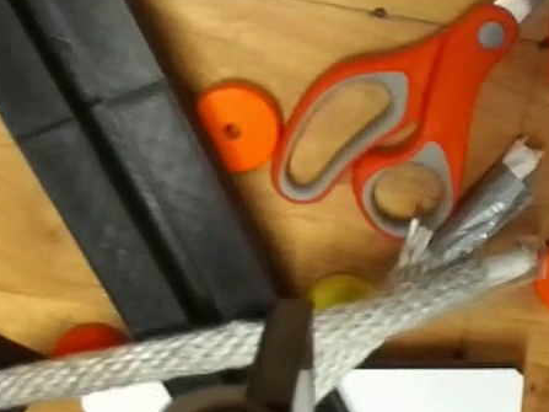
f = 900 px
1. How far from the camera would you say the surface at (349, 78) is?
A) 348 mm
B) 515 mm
A
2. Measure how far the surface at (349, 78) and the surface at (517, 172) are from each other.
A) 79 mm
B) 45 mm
A
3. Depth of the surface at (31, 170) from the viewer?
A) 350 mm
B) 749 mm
A
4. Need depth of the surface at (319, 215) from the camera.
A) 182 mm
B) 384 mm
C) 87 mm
B
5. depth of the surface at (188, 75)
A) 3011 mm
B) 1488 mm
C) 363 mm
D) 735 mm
C
